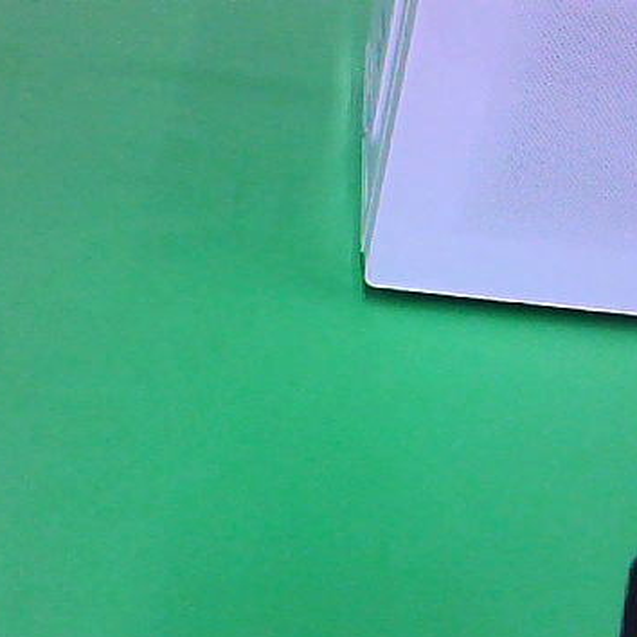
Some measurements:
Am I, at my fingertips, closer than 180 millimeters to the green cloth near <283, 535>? No
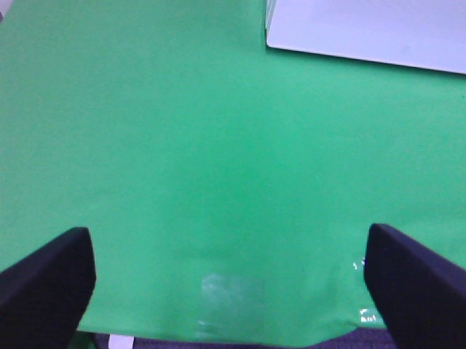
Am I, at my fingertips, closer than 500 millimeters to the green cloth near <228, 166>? Yes
